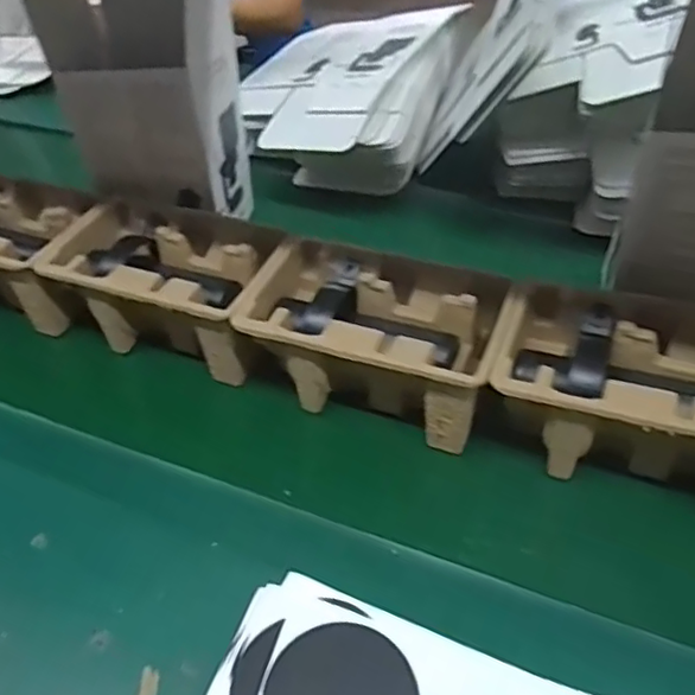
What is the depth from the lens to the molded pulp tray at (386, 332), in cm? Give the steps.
Edges: (235, 305), (487, 378)
Actual size across the view: about 24.8 cm
Apparent size = sqrt((487 - 235)^2 + (378 - 305)^2) = 262 px
Focal length: about 690 px
Distance = focal length * actual size / apparent size = 690 * 24.8 / 262 = 65.3 cm
